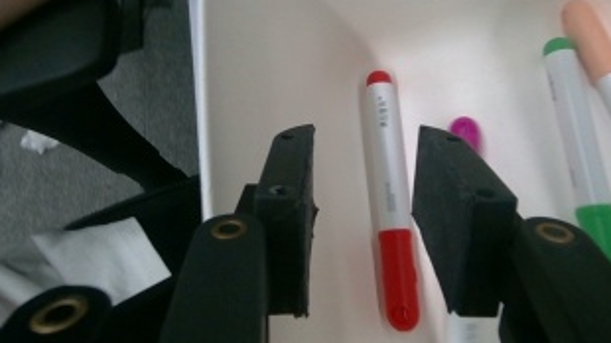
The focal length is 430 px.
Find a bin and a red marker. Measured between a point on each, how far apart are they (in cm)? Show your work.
Bin: pixel (428, 4), depth ~ 22.9 cm
Red marker: pixel (383, 103), depth ~ 23.6 cm
Offset in the image plane ~ 5.8 cm
Depth offset = 23.6 - 22.9 = 0.7 cm
Distance = sqrt(offset in the image plane**2 + depth offset**2) = sqrt(5.8**2 + 0.7**2) = 5.8 cm
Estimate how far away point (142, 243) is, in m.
0.36
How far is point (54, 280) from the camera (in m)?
0.35
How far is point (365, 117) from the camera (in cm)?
23.7
